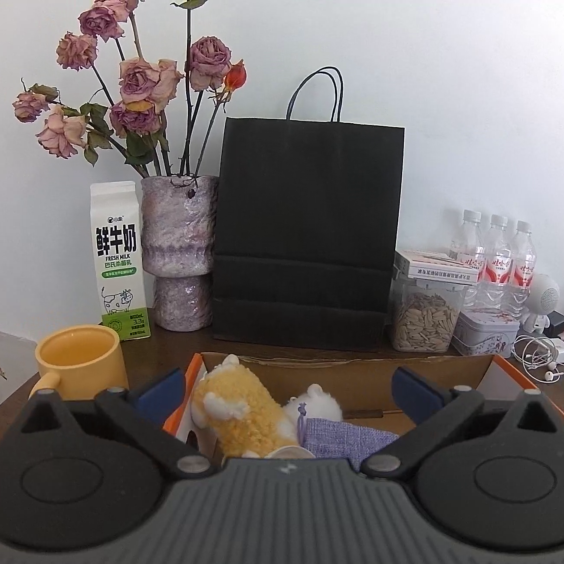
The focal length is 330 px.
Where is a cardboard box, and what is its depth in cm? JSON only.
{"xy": [359, 384], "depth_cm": 31.4}
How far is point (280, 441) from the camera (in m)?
0.21
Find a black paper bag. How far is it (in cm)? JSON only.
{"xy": [309, 195], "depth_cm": 42.8}
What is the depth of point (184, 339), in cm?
47.4
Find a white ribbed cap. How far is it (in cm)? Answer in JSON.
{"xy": [470, 216], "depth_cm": 49.0}
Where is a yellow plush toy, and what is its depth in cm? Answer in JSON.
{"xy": [231, 402], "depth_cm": 21.7}
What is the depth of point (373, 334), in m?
0.47
